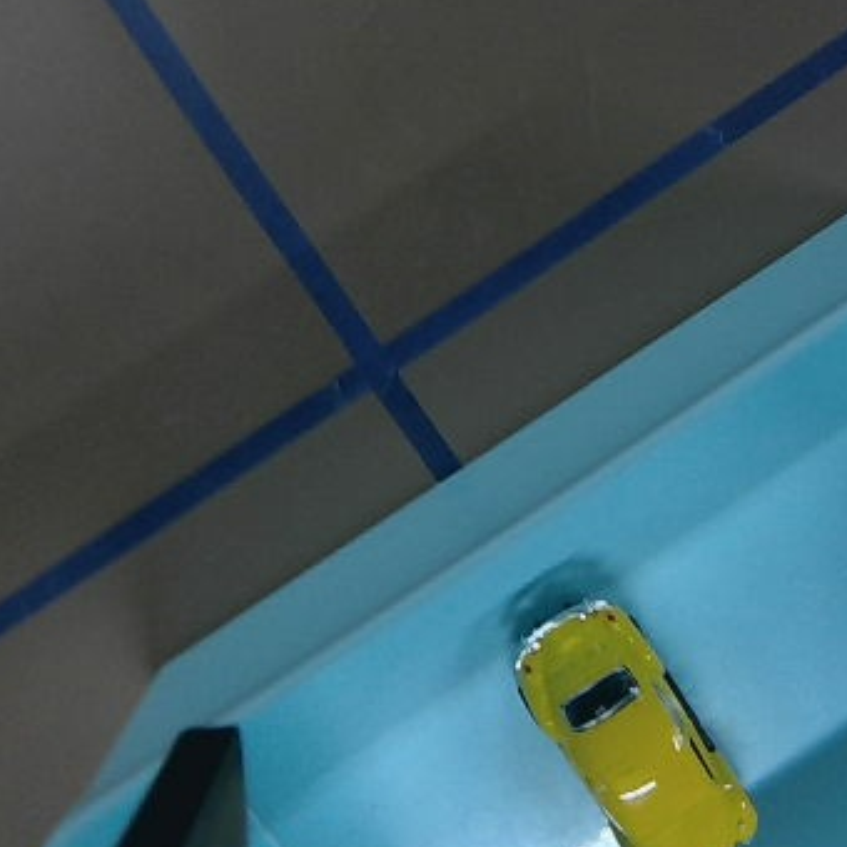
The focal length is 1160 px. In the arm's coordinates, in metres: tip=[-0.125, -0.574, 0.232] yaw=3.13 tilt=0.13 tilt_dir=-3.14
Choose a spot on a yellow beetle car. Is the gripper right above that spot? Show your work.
Yellow beetle car: pixel (601, 693)
Spot straight below the gripper: (447, 422)
Gap right in the picture ≈ 0.047 m
Gap up in the picture ≈ -0.087 m
Picture right, in the arm's axes = (cos(yaw), sin(yaw)) = (cos(3.13), sin(3.13)) = (-1.000, 0.012)
Picture up, in the arm's axes = (-sin(yaw), cos(yaw)) = (-0.012, -1.000)
Move = gap right · picture right + gap up · picture up = 0.047 · (-1.000, 0.012) + (-0.087) · (-0.012, -1.000) = (-0.046, 0.088) m
Goal = tip + move = (-0.125, -0.574) + (-0.046, 0.088) = (-0.171, -0.486) m
Distance to move = √((-0.046)² + 0.088²) = 0.099 m
Lined up (within 0.02 m)? 0.099 ≥ 0.02, so no
